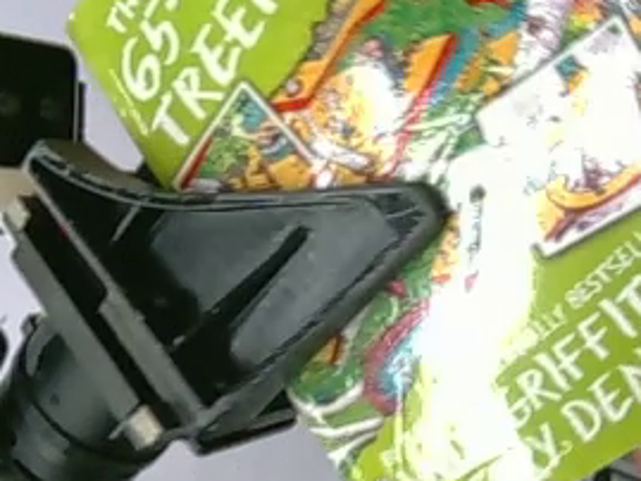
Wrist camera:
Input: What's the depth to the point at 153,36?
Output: 27.6 cm from the camera.
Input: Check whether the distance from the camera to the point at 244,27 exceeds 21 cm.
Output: Yes.
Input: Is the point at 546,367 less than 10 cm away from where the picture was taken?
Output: No.
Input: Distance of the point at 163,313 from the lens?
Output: It's 26.3 cm away.
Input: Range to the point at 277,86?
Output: It's 25.5 cm away.
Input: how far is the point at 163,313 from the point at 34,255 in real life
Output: My estimate is 4.5 cm.
